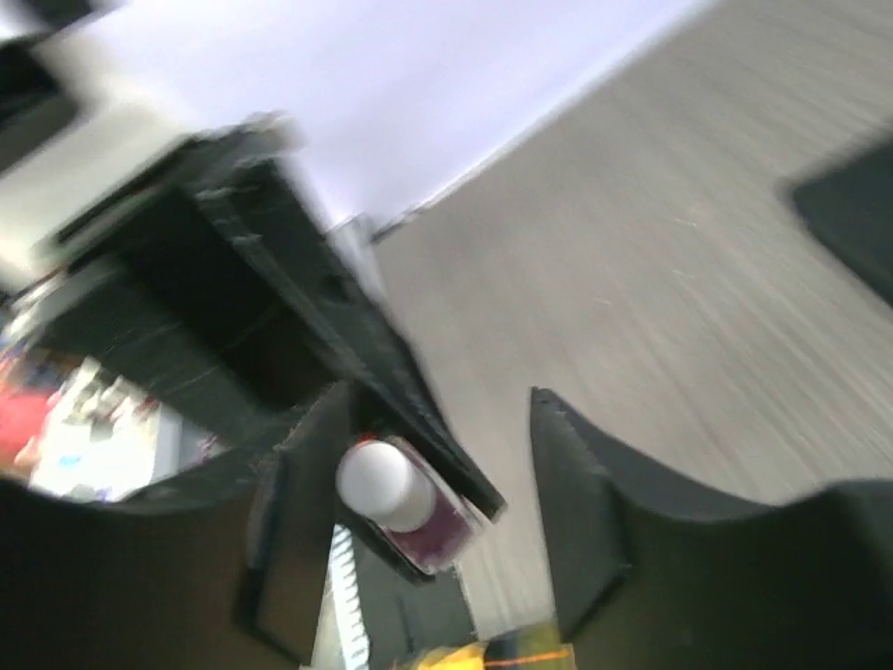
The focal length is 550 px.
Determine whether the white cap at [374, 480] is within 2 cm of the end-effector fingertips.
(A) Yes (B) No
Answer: (B) No
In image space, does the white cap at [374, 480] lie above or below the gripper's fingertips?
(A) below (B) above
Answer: (A) below
